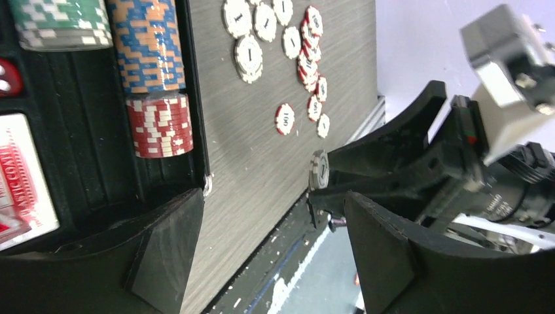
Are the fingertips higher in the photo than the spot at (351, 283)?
Yes.

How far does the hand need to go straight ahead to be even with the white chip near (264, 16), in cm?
About 23.2 cm, forward only.

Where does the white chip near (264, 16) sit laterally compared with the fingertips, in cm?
Roughly 1.0 cm to the left.

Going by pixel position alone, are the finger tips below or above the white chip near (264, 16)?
The finger tips appear below the white chip near (264, 16) in the photo.

